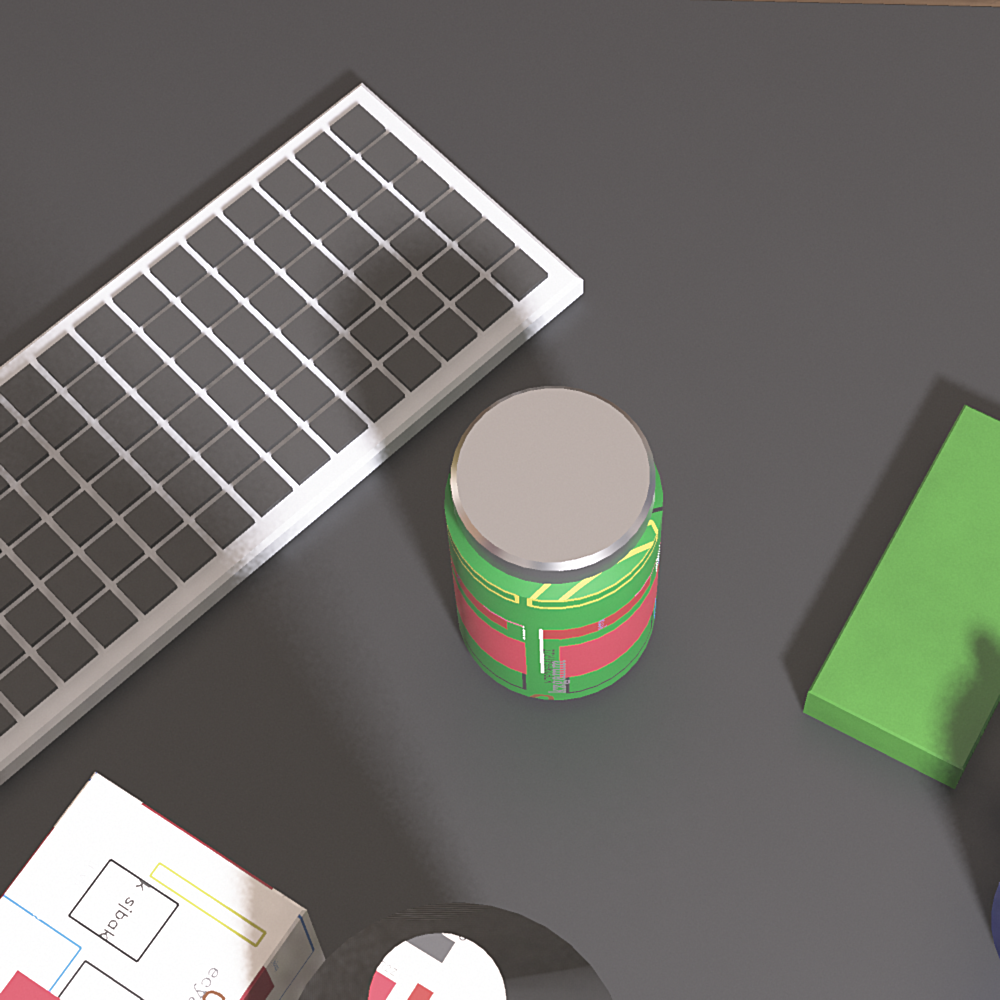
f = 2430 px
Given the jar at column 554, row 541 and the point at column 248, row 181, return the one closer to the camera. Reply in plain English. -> The jar at column 554, row 541 is closer.
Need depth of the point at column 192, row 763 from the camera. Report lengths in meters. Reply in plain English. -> Estimated at 0.884 m.
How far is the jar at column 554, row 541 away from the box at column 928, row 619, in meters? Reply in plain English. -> Looks like 0.166 m.
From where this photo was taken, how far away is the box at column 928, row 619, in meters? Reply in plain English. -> Close to 0.875 m.
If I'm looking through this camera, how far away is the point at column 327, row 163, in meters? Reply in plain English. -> It's about 0.972 m away.
